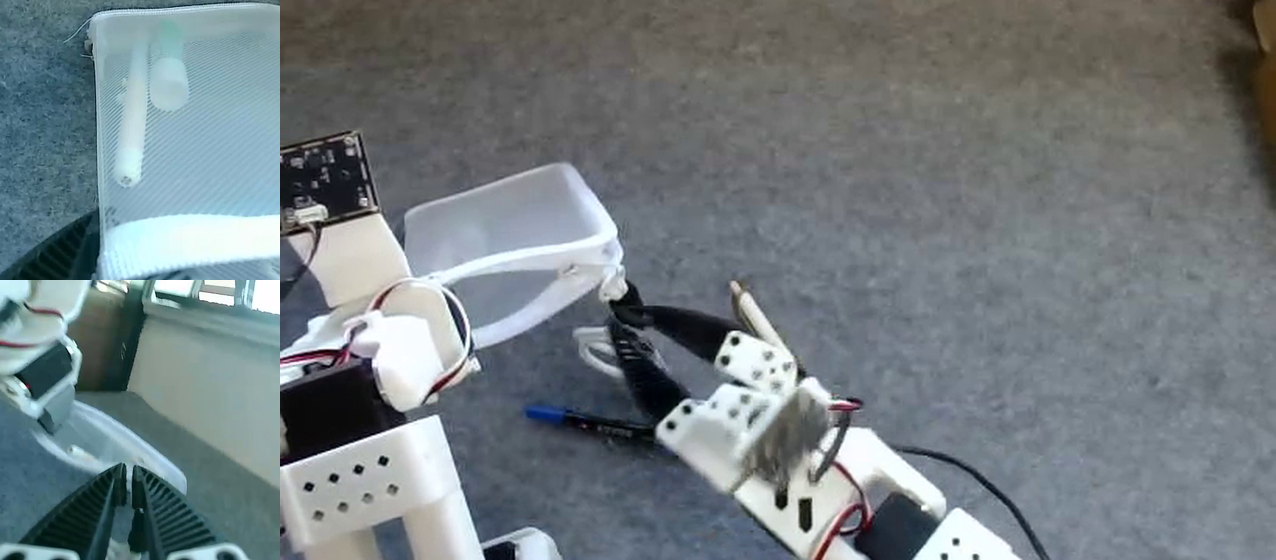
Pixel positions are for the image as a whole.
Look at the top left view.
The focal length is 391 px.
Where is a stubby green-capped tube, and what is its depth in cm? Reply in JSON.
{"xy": [167, 73], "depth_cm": 27.3}
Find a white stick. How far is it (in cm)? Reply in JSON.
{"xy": [132, 115], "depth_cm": 25.4}
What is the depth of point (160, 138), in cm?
24.8
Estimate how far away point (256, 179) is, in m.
0.237
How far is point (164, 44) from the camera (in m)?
0.288
